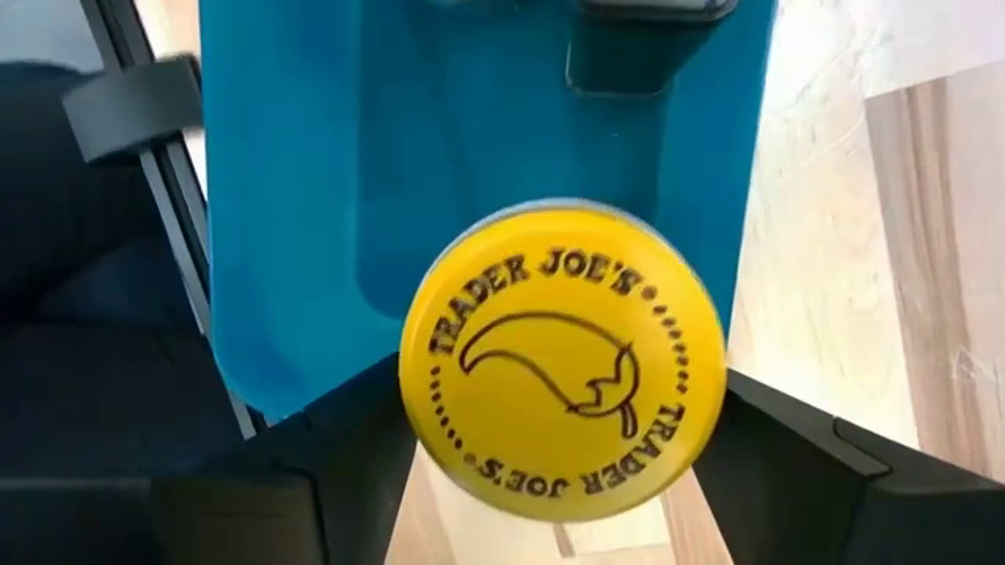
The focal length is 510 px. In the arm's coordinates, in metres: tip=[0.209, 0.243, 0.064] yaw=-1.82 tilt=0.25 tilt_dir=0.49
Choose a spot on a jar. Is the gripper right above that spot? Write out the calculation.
Jar: at (561, 372)
Spot straight below the gripper: (551, 371)
Gap right in the image ≈ 0.004 m
Gap up in the image ≈ 0.012 m
Image right, in the arm's axes = (cos(yaw), sin(yaw)) = (cos(-1.82), sin(-1.82)) = (-0.247, -0.969)
Image up, in the arm's axes = (-sin(yaw), cos(yaw)) = (0.969, -0.247)
Move = gap right * image right + gap up * image up = 0.004 * (-0.247, -0.969) + 0.012 * (0.969, -0.247) = (0.011, -0.007) m
Target = tip + move = (0.209, 0.243) + (0.011, -0.007) = (0.220, 0.236) m
Length of the move = sqrt(0.011^2 + (-0.007)^2) = 0.013 m
Lined up (within 0.02 m)? 0.013 < 0.02, so yes
